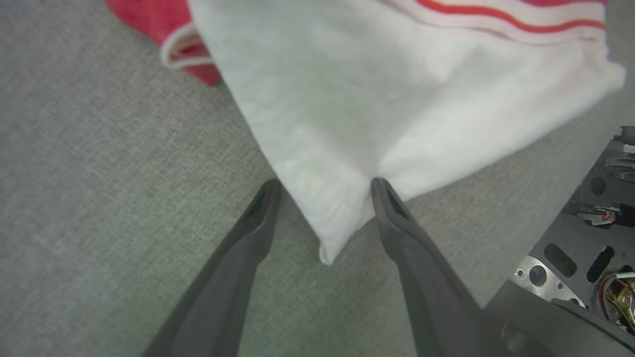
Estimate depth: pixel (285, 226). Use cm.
9.3 cm

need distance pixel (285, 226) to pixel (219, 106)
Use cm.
5.0 cm

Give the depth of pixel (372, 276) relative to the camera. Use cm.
10.0 cm

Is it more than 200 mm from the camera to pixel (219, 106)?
No

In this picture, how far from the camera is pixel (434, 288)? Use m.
0.061 m

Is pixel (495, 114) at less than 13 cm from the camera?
Yes

